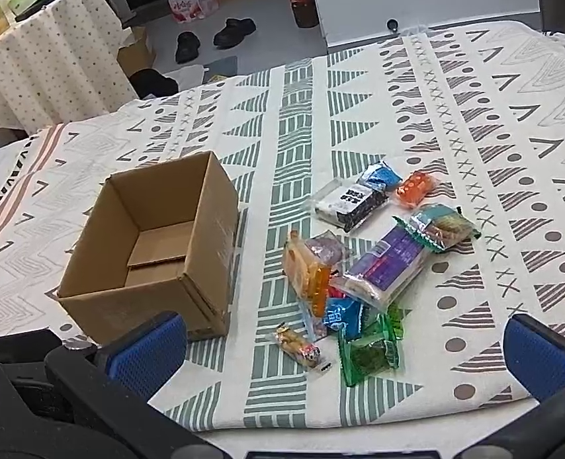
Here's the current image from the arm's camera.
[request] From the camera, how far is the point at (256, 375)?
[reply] 44.4 cm
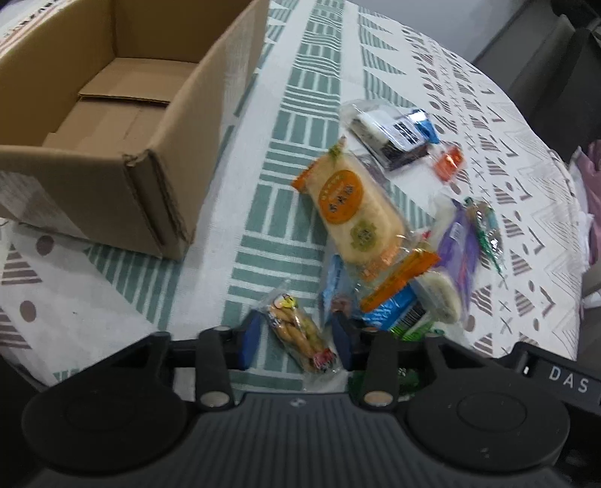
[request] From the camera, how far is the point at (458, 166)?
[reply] 23.1 cm
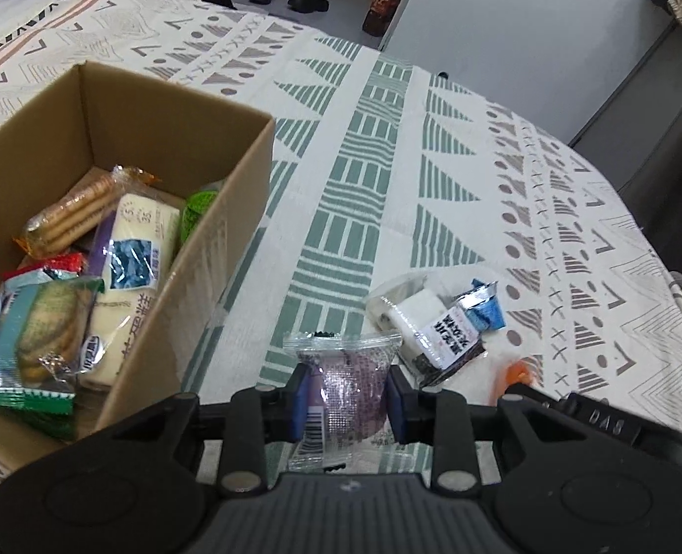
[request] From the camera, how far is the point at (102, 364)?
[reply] 14.1 cm
